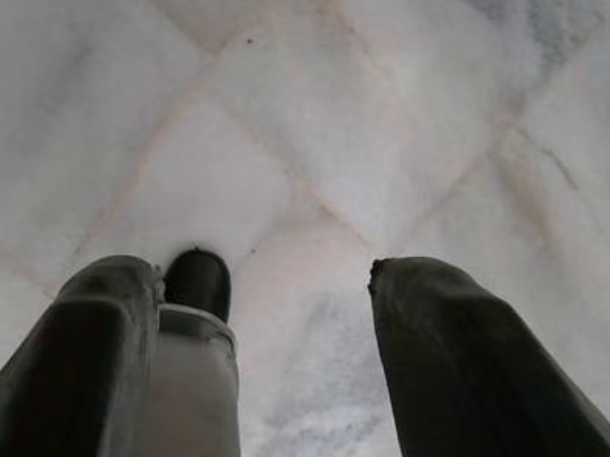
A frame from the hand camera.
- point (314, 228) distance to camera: 25.2 in.
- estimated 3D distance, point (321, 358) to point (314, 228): 5.4 in.
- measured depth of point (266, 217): 24.8 in.
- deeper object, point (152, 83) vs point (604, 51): Point (604, 51).
